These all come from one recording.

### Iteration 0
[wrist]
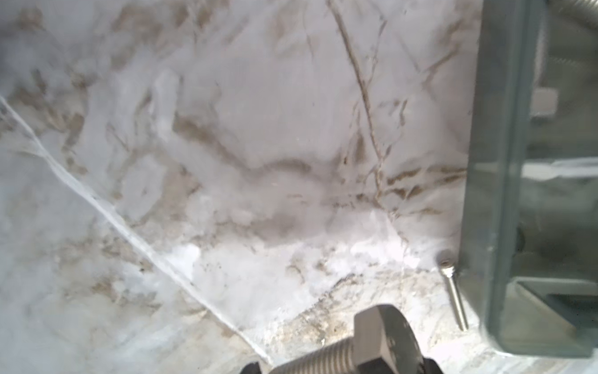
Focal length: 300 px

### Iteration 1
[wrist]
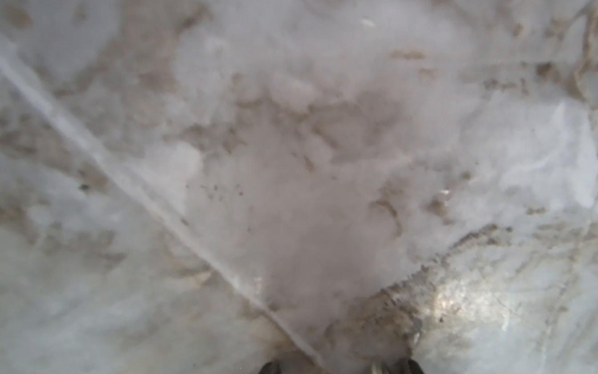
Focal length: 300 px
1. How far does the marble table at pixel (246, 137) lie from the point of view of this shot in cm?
approximately 8.1 centimetres
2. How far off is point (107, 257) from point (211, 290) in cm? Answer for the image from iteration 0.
approximately 5.7 centimetres
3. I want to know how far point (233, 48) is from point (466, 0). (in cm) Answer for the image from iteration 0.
approximately 10.8 centimetres
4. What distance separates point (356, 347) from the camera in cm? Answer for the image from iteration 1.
approximately 8.9 centimetres
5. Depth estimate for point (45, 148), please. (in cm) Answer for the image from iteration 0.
approximately 17.4 centimetres
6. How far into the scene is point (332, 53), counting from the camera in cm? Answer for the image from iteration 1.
approximately 7.3 centimetres
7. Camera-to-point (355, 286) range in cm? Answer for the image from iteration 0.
approximately 15.0 centimetres
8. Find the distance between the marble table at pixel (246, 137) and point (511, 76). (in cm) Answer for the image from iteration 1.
approximately 6.7 centimetres
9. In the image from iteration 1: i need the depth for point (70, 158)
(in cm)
approximately 9.0 centimetres
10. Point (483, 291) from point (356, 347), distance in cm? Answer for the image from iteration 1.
approximately 4.1 centimetres
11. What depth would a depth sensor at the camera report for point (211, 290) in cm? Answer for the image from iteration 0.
approximately 16.5 centimetres
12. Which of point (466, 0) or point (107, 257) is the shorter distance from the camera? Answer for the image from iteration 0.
point (466, 0)
